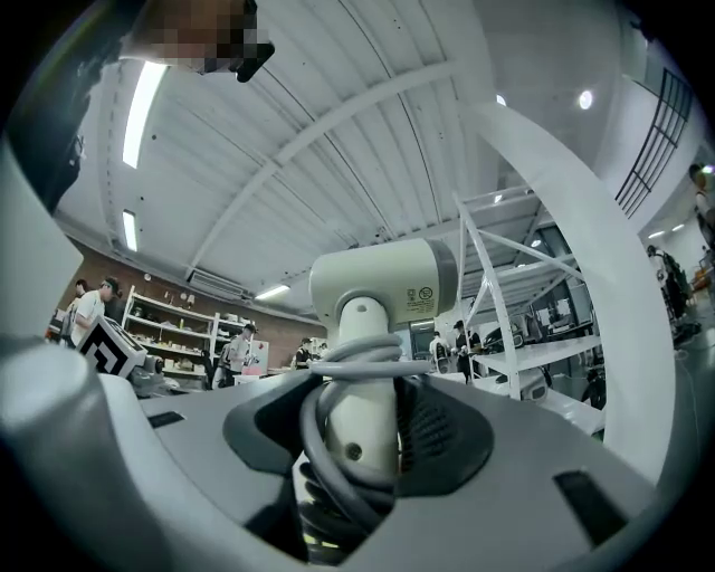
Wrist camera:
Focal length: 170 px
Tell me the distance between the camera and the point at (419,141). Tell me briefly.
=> 1.26 metres from the camera.
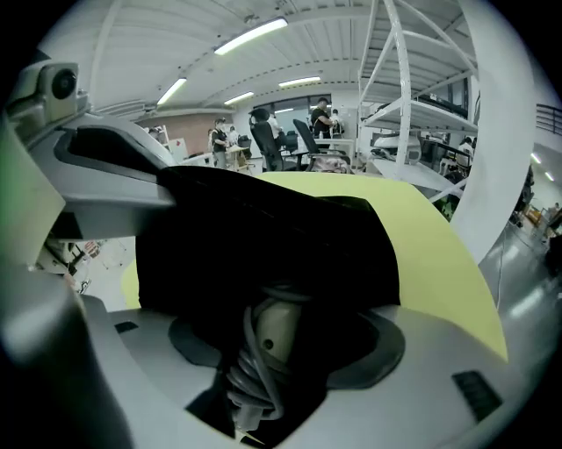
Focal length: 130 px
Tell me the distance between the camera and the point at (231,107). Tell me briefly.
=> 4.36 metres from the camera.
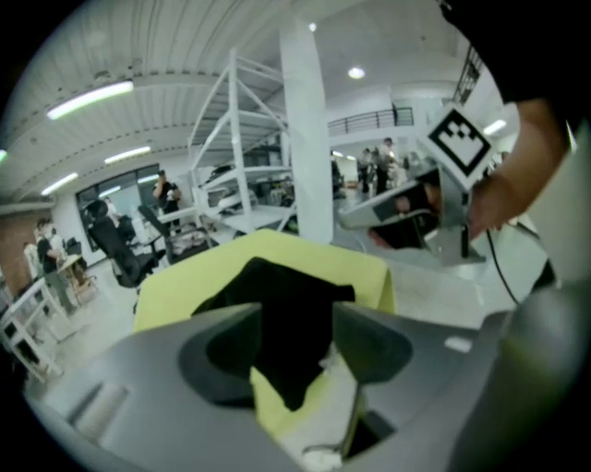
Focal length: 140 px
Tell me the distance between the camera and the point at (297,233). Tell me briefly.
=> 1.55 metres from the camera.
